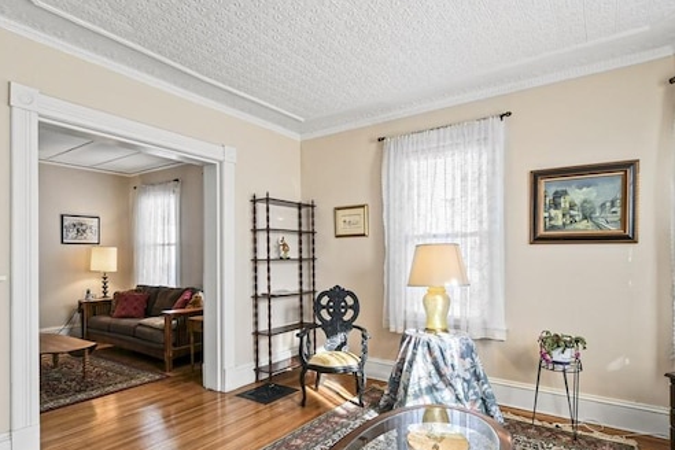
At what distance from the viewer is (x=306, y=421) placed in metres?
3.00

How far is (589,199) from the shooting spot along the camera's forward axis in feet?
10.1

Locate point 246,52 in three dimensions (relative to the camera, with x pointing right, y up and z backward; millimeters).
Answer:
(-649, 1216, -2908)

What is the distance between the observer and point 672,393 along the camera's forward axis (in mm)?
2348

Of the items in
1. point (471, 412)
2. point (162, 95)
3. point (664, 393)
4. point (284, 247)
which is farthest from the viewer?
point (284, 247)

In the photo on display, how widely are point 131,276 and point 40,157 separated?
7.31 feet

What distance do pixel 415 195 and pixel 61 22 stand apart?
2.94 meters

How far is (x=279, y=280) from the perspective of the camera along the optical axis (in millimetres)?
4392

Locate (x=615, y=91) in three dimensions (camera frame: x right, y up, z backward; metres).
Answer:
(2.05, 0.98, -3.02)

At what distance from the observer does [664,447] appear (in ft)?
8.35

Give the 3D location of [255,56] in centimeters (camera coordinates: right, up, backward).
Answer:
(-59, 121, -297)

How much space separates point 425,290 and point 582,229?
1.36 meters

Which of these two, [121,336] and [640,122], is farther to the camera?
[121,336]

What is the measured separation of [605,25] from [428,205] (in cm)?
178

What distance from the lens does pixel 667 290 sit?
2752 millimetres

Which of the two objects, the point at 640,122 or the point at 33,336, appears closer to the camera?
the point at 33,336

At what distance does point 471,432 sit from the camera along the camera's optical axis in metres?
1.95

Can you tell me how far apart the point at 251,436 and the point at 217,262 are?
1634 millimetres

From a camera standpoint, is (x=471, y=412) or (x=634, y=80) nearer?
(x=471, y=412)

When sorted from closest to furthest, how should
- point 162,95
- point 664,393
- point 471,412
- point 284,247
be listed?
point 471,412
point 664,393
point 162,95
point 284,247

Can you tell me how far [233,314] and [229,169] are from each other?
141 cm

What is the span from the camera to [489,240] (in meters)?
3.39

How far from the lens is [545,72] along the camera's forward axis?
325 cm
